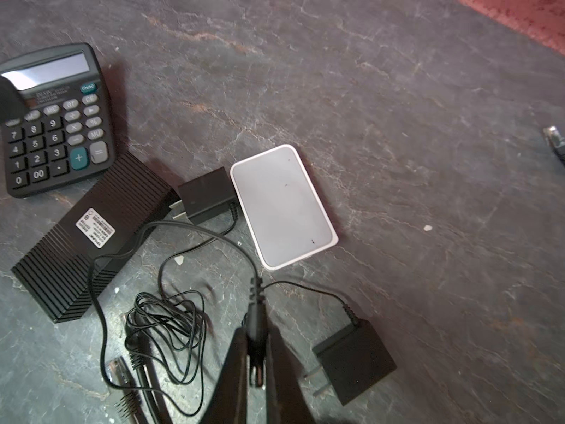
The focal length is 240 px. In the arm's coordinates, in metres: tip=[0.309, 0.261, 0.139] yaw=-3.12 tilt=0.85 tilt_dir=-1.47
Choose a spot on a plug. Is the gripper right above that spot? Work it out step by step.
Plug: at (257, 359)
Where the gripper would land: (250, 341)
Offset right in the picture ≈ 0.003 m
Offset up in the picture ≈ -0.004 m
Picture right, in the arm's axes = (cos(yaw), sin(yaw)) = (cos(-3.12), sin(-3.12)) = (-1.000, -0.022)
Picture up, in the arm's axes = (-sin(yaw), cos(yaw)) = (0.022, -1.000)
Move = offset right * picture right + offset up * picture up = 0.003 * (-1.000, -0.022) + (-0.004) * (0.022, -1.000) = (-0.003, 0.004) m
New position = tip + move = (0.309, 0.261) + (-0.003, 0.004) = (0.306, 0.265) m
Distance to move = sqrt((-0.003)^2 + 0.004^2) = 0.005 m
Lined up (within 0.02 m)? 0.005 < 0.02, so yes
